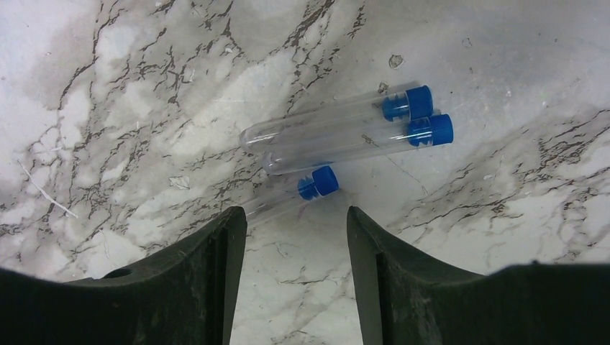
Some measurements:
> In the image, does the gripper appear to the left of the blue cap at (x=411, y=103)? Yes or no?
yes
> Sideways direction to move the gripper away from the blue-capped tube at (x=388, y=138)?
left
